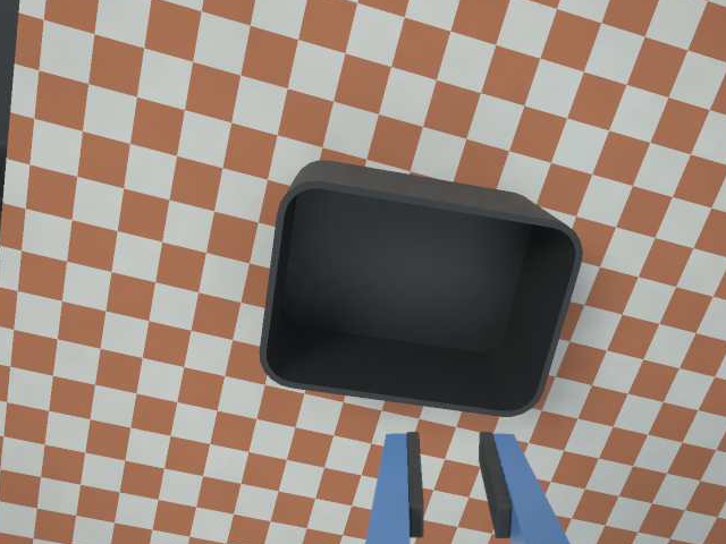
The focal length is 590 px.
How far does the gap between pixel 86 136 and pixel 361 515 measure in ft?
0.845

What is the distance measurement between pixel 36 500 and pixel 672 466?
374 millimetres

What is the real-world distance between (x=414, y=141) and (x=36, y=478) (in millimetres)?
285

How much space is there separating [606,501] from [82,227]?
335 mm

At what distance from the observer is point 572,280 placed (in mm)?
243

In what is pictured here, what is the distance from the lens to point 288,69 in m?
0.276

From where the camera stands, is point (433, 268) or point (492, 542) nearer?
point (433, 268)

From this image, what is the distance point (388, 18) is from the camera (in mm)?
270

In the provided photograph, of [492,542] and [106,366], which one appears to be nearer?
[106,366]

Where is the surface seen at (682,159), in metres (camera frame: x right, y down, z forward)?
(0.160, -0.056, 0.291)

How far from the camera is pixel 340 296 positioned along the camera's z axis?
30.8cm

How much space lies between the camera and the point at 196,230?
0.980ft

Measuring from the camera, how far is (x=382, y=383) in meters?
0.267

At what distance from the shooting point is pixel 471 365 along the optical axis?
0.988ft

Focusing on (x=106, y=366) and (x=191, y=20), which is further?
(x=106, y=366)

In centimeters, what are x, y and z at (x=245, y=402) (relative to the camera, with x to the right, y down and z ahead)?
(-6.5, 7.3, 32.9)

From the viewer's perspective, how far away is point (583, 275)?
12.19 inches

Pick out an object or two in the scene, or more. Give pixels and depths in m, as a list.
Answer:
- bin [415, 290]: 0.307 m
